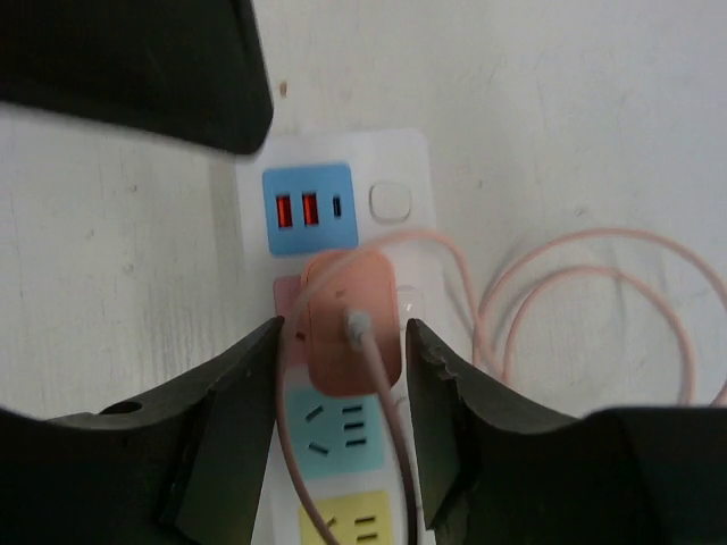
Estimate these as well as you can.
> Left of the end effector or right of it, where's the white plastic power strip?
right
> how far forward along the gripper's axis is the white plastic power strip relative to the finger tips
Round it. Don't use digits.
three inches
